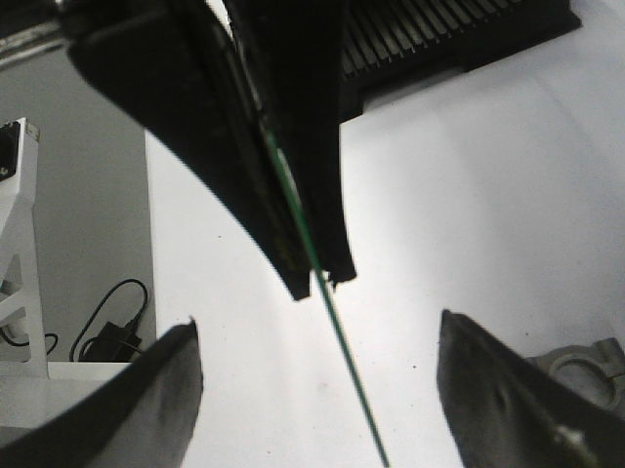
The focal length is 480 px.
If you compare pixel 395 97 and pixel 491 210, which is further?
pixel 395 97

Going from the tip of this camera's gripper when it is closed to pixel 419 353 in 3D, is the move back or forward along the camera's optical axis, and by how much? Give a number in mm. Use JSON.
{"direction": "forward", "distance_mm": 165}

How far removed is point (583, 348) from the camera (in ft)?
0.817

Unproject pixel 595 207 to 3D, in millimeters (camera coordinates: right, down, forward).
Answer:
(173, -10, 295)

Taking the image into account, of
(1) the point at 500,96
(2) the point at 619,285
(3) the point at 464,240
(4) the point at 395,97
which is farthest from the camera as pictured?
(4) the point at 395,97

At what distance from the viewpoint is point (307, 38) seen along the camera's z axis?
0.085 m

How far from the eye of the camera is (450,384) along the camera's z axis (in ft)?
0.351

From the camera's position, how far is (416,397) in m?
0.270

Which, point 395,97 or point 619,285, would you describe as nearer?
point 619,285

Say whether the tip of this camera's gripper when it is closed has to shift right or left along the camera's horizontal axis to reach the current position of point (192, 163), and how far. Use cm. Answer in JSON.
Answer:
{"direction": "left", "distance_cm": 2.6}

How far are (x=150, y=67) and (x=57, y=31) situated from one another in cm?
1.6

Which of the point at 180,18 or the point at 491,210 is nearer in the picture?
the point at 180,18

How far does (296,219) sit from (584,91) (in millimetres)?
318

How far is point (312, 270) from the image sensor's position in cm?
11.2

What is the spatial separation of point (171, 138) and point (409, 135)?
0.972 feet

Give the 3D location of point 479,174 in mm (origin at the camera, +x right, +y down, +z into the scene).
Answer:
(116, -33, 329)

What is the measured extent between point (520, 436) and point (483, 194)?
0.868 ft

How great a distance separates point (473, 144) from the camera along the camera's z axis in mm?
343

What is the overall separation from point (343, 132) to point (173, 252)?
164 millimetres

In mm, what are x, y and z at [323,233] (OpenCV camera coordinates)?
(3, 2, 108)

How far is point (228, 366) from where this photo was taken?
311 mm

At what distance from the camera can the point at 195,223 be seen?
1.250 ft

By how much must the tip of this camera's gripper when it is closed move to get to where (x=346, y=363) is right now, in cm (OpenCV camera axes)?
(1.9, 5.3, 17.4)

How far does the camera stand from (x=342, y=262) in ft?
0.368

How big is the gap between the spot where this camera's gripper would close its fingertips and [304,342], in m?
0.193

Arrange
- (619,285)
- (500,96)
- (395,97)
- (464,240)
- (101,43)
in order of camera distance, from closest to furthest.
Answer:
(101,43) < (619,285) < (464,240) < (500,96) < (395,97)

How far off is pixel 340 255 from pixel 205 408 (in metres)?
0.230
